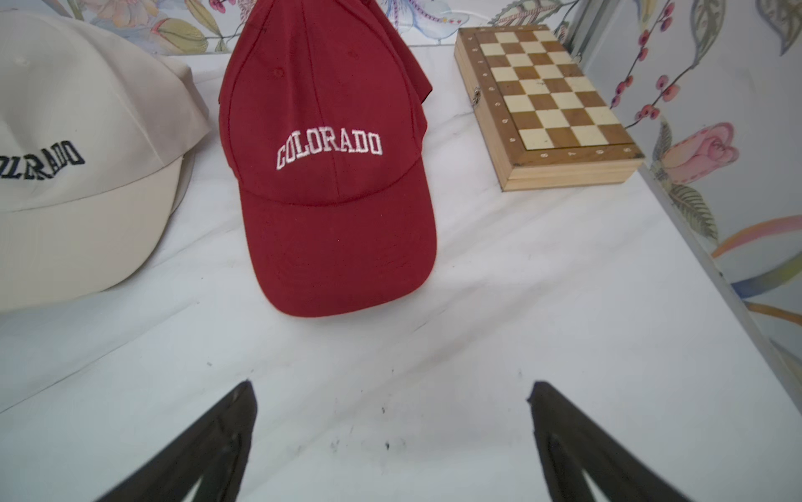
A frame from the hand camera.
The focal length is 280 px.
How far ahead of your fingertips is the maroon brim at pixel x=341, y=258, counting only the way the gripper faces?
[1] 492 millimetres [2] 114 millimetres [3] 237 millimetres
[2] 114 millimetres
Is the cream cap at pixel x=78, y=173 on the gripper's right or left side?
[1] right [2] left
[2] left
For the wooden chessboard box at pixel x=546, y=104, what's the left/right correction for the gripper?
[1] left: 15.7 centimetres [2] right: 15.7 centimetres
[2] right: 15.7 centimetres
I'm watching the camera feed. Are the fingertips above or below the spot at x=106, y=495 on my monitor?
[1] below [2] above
[2] above
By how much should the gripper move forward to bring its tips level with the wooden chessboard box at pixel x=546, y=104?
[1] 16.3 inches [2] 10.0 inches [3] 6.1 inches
[2] 10.0 inches
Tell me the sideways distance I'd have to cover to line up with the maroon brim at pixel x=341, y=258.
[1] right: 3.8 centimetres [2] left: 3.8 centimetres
[2] left: 3.8 centimetres
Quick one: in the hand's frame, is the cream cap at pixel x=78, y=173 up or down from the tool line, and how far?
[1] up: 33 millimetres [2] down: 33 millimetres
[1] up: 33 millimetres
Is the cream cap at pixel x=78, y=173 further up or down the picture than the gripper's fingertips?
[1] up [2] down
[1] up
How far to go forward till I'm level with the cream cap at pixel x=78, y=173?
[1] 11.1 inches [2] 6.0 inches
[2] 6.0 inches
